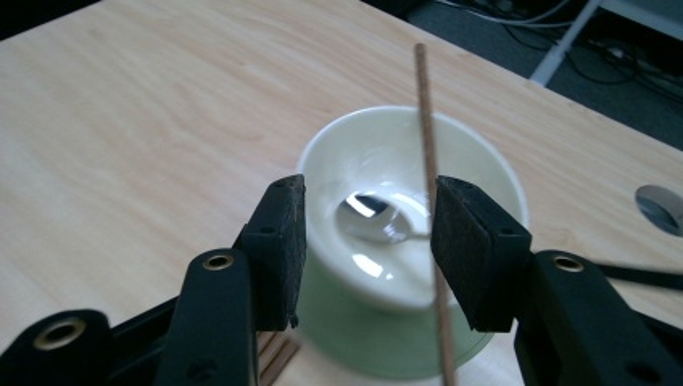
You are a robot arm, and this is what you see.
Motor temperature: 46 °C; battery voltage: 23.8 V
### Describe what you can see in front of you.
A shiny white bowl sits on a round green base on a light wooden table, with a spoon-like utensil inside it. A thin brown stick is in front of the bowl between two black gripper fingers, and more brown sticks lie at the bottom of the view. Cables and a dark floor are visible beyond the table's edge.

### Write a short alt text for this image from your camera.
Black gripper fingers in front of a white bowl and a thin brown stick on a wooden table.

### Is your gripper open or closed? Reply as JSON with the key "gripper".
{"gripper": "open"}

### Which is further into the scene, the bowl at pixel (451, 153) or the surface at (474, 78)? Tell me briefly.
The surface at (474, 78) lies farther out.

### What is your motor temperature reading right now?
46 °C

### If I'm looking through this camera, how far away is the surface at (456, 200)? (Unit: metres) A rough figure will do. Tell me briefly.
Depth: 0.09 m.

